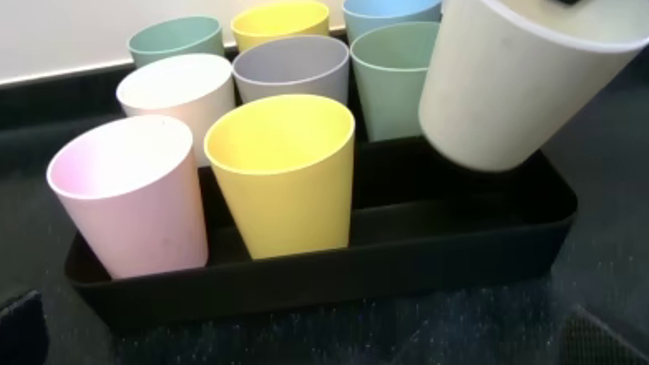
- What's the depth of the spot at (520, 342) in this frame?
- The spot at (520, 342) is at a depth of 10.4in.
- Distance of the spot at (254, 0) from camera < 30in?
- yes
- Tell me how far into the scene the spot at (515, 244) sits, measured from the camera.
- The distance between the lens and the spot at (515, 244) is 10.6in.
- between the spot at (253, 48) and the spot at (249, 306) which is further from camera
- Checking the spot at (253, 48) against the spot at (249, 306), the farther from the camera turns out to be the spot at (253, 48).
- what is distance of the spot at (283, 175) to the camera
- Seen from the camera, the spot at (283, 175) lies at a depth of 9.9in.
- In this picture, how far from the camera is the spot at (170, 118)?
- From the viewpoint of this photo, the spot at (170, 118) is 11.9in away.
